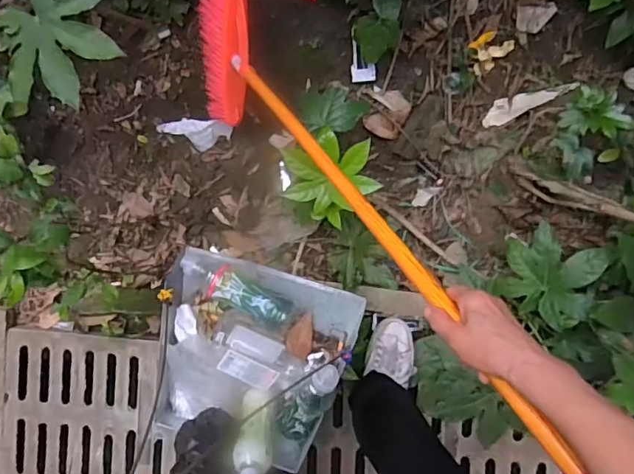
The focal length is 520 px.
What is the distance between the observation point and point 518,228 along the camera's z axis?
1.160 m

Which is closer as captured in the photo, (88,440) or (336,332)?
(336,332)

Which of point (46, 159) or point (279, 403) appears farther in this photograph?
point (46, 159)

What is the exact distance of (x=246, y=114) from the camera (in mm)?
1150

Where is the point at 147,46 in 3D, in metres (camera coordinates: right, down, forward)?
(-0.374, -0.421, 1.097)

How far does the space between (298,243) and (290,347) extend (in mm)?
270

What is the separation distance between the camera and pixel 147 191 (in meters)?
1.157

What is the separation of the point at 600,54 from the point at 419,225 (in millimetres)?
527

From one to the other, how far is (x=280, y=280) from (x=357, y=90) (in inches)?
17.85

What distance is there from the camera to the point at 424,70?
1.132 m

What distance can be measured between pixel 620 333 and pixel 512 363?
60.6 cm

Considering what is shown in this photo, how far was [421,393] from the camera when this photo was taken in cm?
114.1

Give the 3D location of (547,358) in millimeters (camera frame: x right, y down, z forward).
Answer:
(196, 104, 475)

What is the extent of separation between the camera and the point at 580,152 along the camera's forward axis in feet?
3.398

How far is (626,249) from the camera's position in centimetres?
95.0

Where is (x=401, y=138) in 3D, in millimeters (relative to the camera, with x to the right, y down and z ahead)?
(181, -216, 1146)

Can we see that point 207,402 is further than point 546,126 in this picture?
No

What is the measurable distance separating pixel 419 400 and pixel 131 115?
2.904ft

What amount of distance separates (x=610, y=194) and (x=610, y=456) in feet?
2.967

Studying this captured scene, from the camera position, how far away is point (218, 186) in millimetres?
1152

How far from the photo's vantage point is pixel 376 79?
1122 mm
